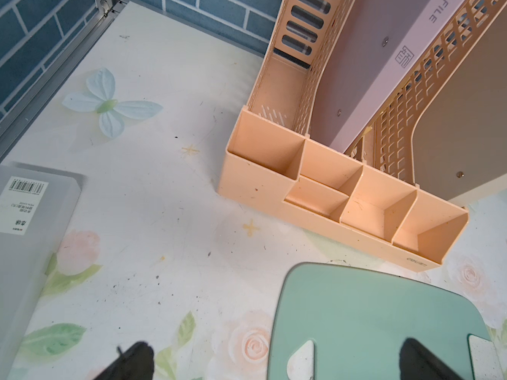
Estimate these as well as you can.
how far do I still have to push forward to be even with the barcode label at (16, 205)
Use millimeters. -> 162
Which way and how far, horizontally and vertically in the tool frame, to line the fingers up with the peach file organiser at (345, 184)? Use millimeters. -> right: 94, down: 51
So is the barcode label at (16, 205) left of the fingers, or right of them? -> left
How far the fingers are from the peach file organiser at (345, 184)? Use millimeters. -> 272
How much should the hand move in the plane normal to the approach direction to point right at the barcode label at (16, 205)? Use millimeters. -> left: 256, down: 31
